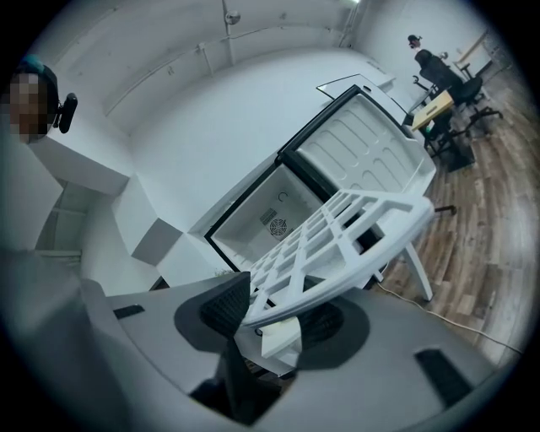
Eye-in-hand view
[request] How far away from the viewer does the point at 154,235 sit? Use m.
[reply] Its depth is about 0.628 m.
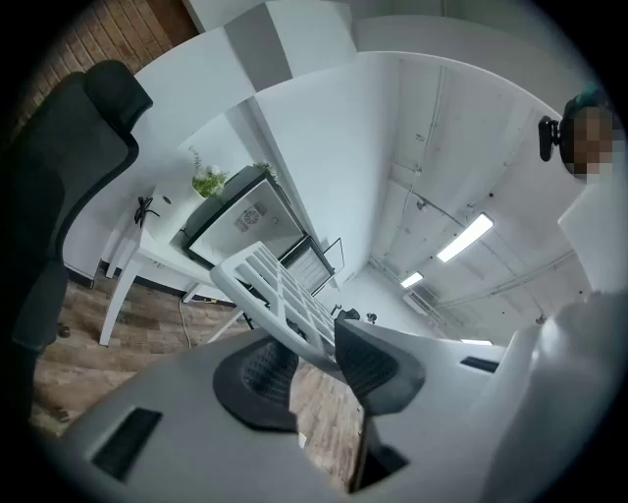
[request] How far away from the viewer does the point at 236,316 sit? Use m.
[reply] Its depth is about 0.916 m.
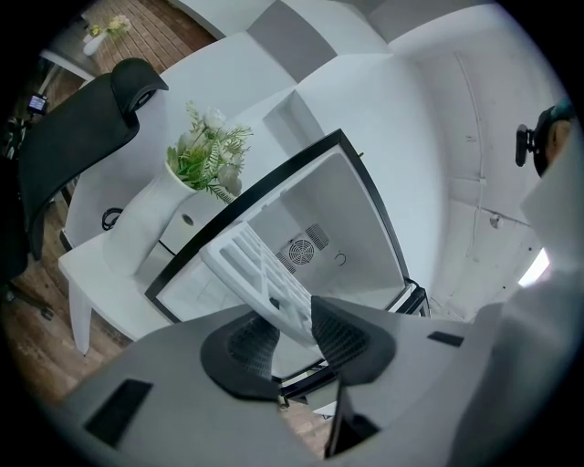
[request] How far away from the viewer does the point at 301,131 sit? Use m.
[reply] Its depth is about 0.604 m.
